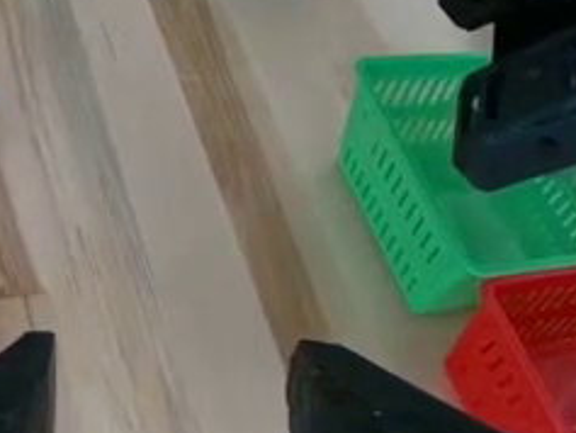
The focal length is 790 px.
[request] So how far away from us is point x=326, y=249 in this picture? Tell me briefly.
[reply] Roughly 14.7 inches from the viewpoint.
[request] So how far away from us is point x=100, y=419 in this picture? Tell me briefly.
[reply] Roughly 11.3 inches from the viewpoint.
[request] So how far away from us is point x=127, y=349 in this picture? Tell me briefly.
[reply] Roughly 12.1 inches from the viewpoint.
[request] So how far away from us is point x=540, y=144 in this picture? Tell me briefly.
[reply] Roughly 9.5 inches from the viewpoint.
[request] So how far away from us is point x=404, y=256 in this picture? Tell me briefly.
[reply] Roughly 14.4 inches from the viewpoint.
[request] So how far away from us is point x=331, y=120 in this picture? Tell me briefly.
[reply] Roughly 16.6 inches from the viewpoint.
